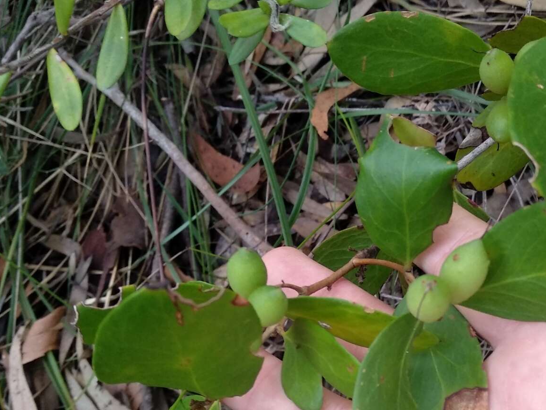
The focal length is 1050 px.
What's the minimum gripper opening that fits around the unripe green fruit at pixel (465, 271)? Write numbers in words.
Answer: one centimetre
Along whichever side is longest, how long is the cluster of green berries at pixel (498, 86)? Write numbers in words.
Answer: two centimetres
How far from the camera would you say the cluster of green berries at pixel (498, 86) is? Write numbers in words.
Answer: twenty-four centimetres
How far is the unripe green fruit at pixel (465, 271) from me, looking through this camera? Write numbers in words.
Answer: twenty-two centimetres
